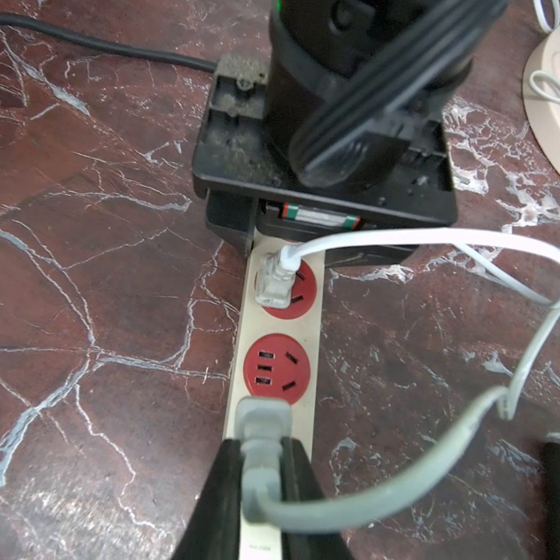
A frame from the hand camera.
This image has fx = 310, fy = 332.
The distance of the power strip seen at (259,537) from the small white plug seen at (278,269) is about 11.3 centimetres.
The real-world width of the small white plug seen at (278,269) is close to 2.0 centimetres.
